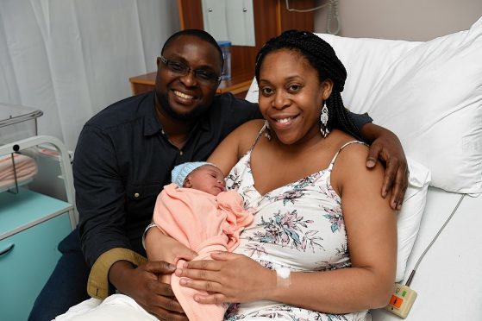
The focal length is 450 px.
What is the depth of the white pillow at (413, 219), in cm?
130.6
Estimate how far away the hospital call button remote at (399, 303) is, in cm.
122.1
